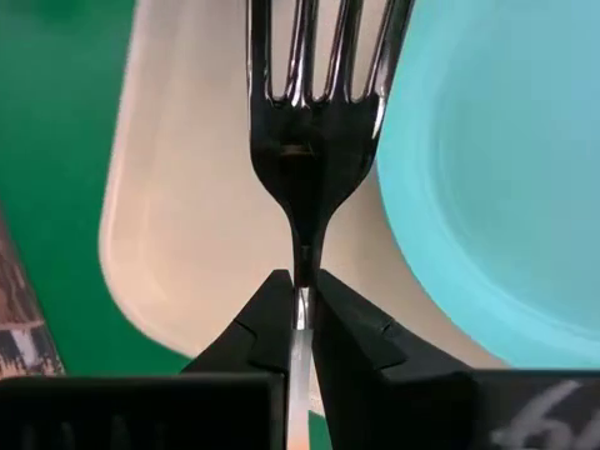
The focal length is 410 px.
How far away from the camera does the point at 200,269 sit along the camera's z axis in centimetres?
29.5

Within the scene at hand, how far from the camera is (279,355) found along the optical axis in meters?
0.064

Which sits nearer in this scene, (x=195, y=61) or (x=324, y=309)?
(x=324, y=309)

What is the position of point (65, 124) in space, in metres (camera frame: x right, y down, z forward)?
(-0.195, -0.084, 0.325)

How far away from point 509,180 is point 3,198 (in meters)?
0.401

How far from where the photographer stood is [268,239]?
0.279 meters

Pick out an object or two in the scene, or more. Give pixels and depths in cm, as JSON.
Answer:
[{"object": "fork", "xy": [311, 113], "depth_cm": 9.2}]

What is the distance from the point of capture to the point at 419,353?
6.6cm

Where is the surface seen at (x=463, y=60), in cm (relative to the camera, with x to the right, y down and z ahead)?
(8.7, -8.9, 22.6)

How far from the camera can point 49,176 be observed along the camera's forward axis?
1.094ft

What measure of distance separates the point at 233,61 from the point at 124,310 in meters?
0.194

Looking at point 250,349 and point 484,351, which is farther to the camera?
point 484,351

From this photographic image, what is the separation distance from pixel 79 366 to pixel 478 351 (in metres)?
0.313

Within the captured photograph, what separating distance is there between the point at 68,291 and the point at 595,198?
37.7 centimetres

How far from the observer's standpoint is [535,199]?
0.230 meters

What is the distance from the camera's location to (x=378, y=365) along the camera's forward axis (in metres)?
0.062

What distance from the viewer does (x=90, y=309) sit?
0.332 meters
